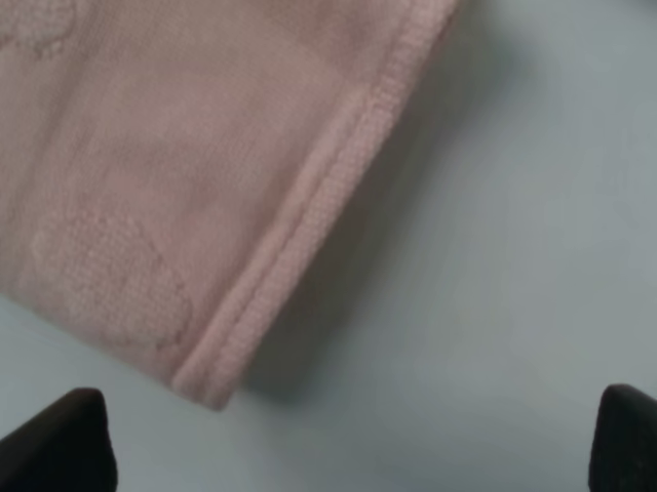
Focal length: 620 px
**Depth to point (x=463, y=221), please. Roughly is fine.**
15cm

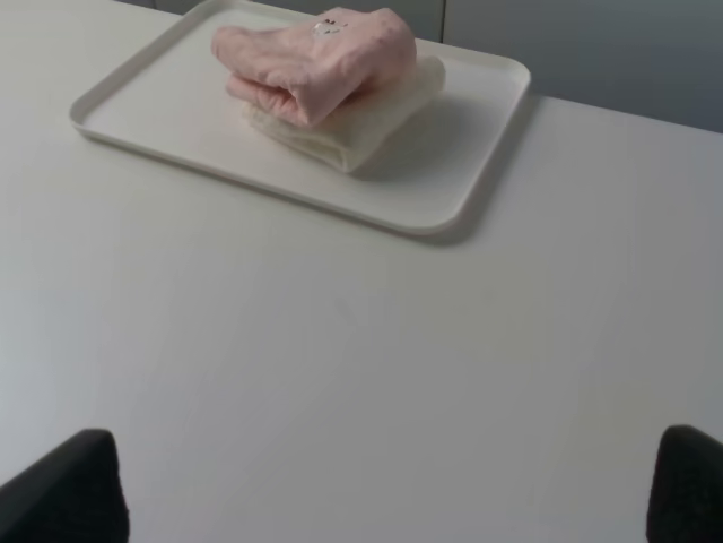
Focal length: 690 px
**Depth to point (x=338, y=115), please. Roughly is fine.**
56cm

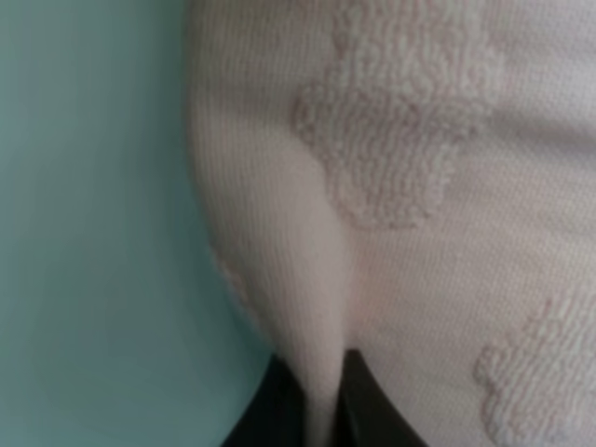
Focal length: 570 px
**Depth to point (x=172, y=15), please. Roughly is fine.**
10cm

